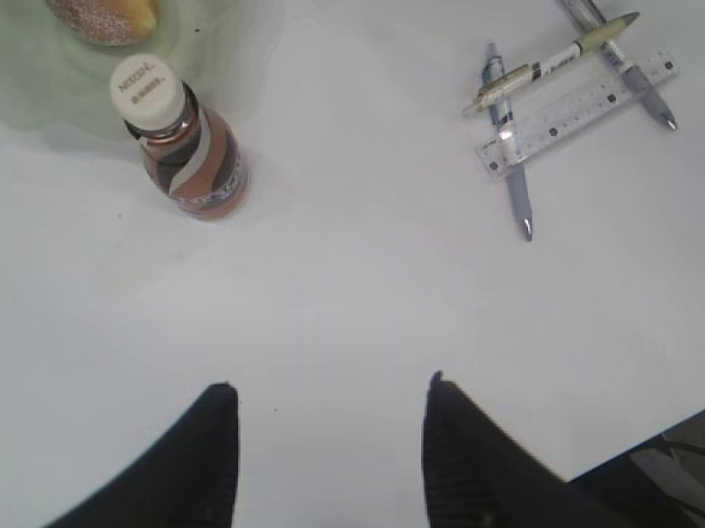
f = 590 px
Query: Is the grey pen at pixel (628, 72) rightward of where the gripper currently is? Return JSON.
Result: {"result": true}
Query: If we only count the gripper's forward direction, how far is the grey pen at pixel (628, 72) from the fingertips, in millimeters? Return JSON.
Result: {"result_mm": 358}
